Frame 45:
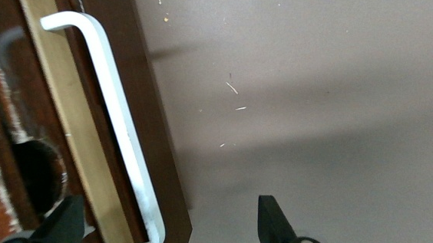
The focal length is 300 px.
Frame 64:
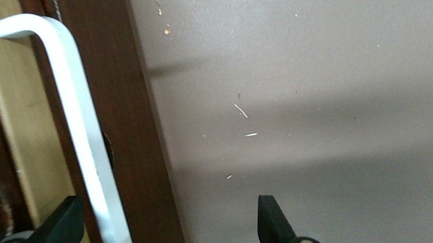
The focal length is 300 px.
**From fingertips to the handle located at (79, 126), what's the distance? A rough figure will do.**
0.07 meters

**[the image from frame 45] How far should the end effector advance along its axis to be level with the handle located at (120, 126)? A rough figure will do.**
0.02 meters

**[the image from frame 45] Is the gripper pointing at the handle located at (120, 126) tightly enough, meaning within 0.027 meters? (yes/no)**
no

